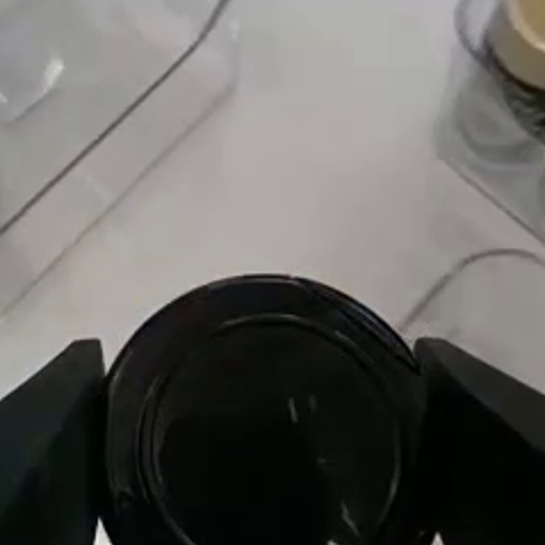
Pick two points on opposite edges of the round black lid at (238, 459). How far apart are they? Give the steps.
True span ≈ 3.9 cm
Opposite edges: (103, 459), (425, 459)
Span in the image = 425 - 103 = 322 px
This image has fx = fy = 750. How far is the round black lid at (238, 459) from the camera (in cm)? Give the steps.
Depth = focal length · true span / span in the image = 750 · 3.9 / 322 = 9.1 cm
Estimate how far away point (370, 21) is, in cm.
45.1
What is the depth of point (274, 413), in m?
0.093
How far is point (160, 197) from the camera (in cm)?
42.7
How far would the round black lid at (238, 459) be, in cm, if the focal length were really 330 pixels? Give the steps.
Depth = focal length · true span / span in the image = 330 · 3.9 / 322 = 4.0 cm
